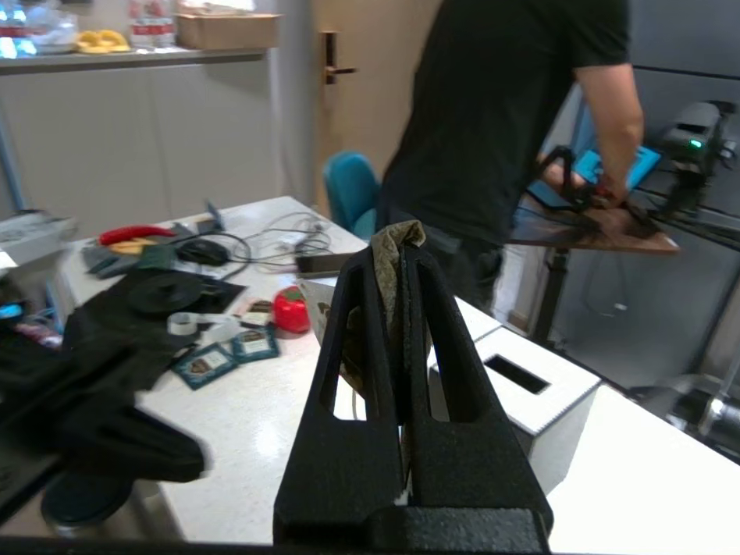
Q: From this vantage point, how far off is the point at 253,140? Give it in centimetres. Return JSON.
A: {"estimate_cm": 243.3}
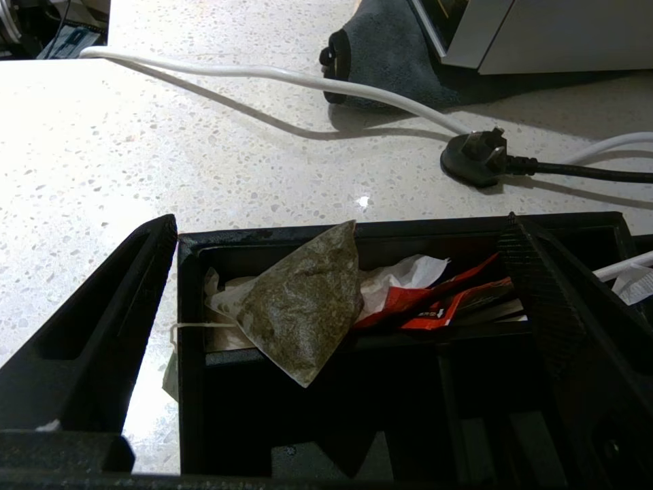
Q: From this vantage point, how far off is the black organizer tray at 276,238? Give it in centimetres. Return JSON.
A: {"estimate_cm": 14.2}
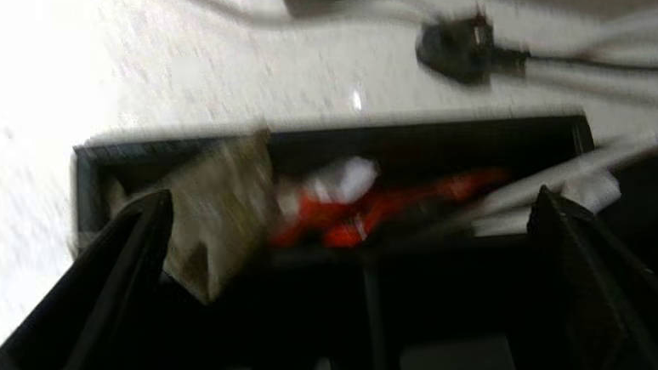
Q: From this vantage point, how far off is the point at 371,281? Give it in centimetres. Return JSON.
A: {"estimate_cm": 16.2}
